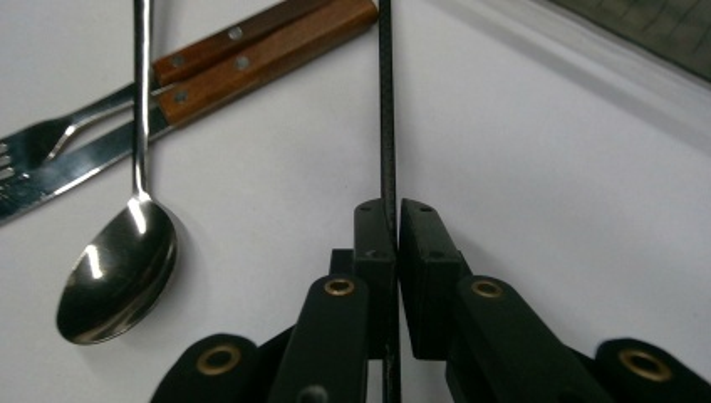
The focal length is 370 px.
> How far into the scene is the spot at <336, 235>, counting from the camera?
Around 12.7 centimetres.
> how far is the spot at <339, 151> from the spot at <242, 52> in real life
Around 5.8 centimetres.
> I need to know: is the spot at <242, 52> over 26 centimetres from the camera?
No.
